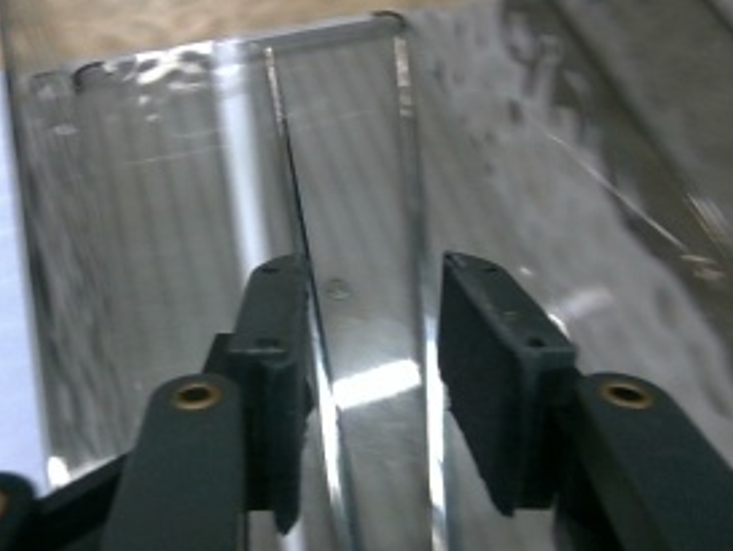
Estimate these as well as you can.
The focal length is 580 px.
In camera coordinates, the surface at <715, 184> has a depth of 192 mm.
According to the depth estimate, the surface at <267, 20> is 249 mm from the camera.
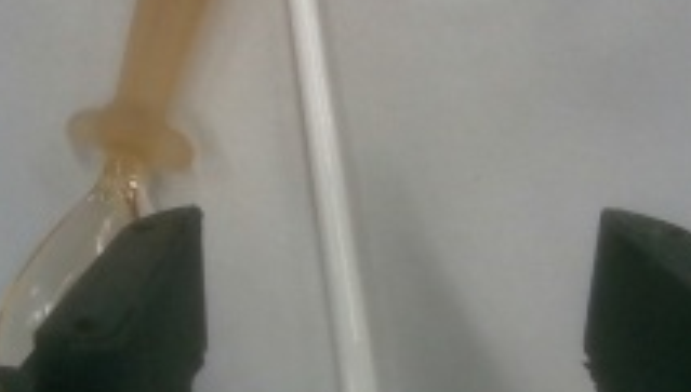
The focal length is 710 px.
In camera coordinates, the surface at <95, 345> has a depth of 67 mm.
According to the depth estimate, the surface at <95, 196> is 149 mm from the camera.
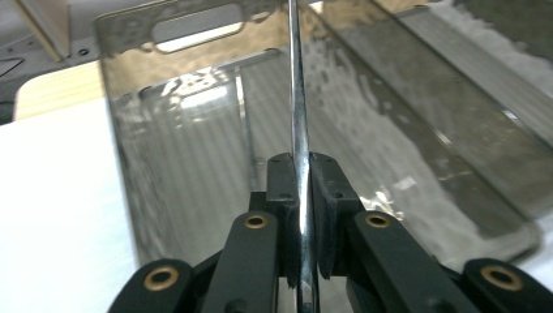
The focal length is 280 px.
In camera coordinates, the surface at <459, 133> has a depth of 182 mm.
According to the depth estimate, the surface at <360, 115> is 202 mm from the camera.
